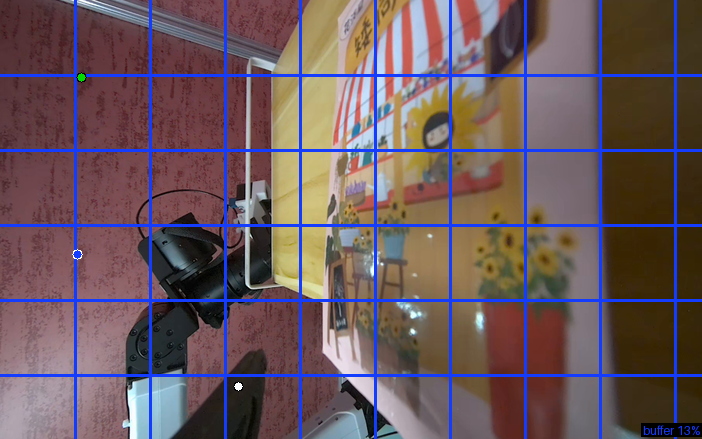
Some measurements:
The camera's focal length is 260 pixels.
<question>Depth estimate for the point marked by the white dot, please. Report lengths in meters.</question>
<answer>0.076 m</answer>
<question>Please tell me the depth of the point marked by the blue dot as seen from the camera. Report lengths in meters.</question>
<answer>0.499 m</answer>
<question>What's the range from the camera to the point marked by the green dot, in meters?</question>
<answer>0.512 m</answer>
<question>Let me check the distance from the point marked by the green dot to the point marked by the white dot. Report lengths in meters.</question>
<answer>0.749 m</answer>
